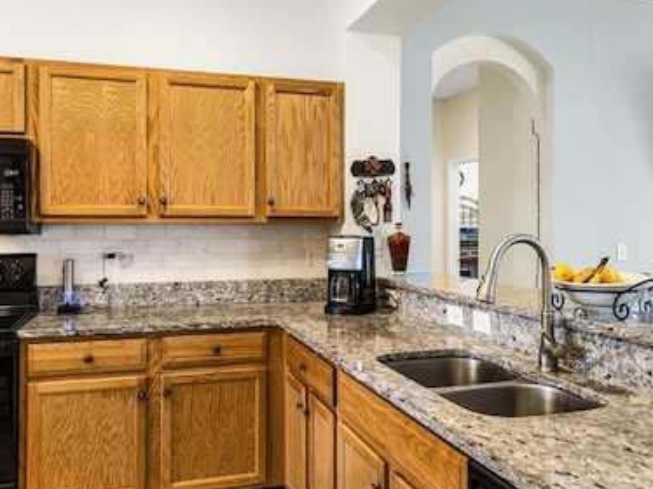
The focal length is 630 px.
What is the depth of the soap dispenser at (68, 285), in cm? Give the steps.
Edge pixels: (68, 258), (68, 313)
Real span: about 28.4 cm
Span in the image = 313 - 258 = 55 px
Distance from the camera = focal length * real span / span in the image = 630 * 28.4 / 55 = 325.3 cm
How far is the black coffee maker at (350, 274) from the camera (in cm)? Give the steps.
Edge pixels: (353, 234), (350, 314)
Real span: about 39.4 cm
Span in the image = sqrt((353 - 350)^2 + (314 - 234)^2) = 80 px
Distance from the camera = focal length * real span / span in the image = 630 * 39.4 / 80 = 310.3 cm
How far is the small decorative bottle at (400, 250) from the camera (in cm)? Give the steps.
Edge pixels: (398, 221), (398, 272)
Real span: about 27.3 cm
Span in the image = 272 - 221 = 51 px
Distance from the camera = focal length * real span / span in the image = 630 * 27.3 / 51 = 337.2 cm
